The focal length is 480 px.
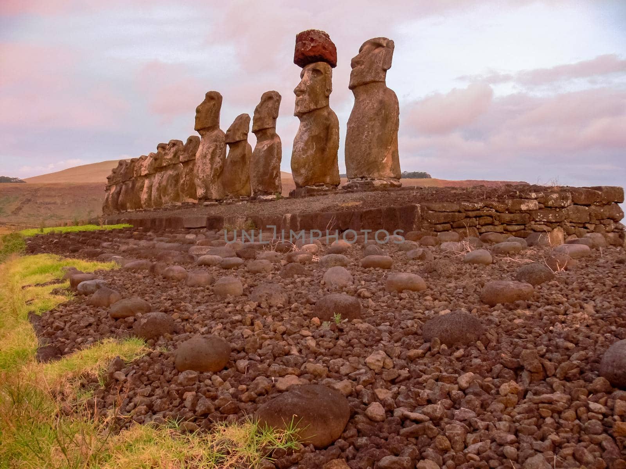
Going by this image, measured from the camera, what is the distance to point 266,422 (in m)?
1.68

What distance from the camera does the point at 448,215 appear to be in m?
5.78

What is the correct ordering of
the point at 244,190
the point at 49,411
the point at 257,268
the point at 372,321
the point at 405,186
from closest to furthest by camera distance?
the point at 49,411 < the point at 372,321 < the point at 257,268 < the point at 405,186 < the point at 244,190

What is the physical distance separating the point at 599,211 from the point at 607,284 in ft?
12.9

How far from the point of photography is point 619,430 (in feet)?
4.84

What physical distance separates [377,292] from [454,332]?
1102 mm

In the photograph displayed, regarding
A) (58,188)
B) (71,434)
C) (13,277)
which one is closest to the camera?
(71,434)

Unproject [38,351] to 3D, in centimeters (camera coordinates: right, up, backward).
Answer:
(-153, -66, -267)

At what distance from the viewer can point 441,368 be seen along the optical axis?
2043 millimetres

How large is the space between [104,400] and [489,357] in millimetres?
1686

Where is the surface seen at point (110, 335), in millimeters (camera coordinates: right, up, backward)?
(-1223, -612, -2881)

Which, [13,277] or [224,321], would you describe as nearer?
[224,321]

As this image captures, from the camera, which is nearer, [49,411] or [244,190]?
[49,411]

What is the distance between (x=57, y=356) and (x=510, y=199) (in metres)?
5.29

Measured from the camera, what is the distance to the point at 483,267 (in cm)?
406

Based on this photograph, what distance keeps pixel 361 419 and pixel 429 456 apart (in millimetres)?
316

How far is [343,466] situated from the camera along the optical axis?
1.47m

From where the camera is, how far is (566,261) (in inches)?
148

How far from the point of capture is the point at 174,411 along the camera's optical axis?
1874mm

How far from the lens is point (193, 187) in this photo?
15.2 metres

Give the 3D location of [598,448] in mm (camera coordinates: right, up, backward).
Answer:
(851, -638, -1427)

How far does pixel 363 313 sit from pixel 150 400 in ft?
4.49

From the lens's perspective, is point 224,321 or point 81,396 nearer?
point 81,396
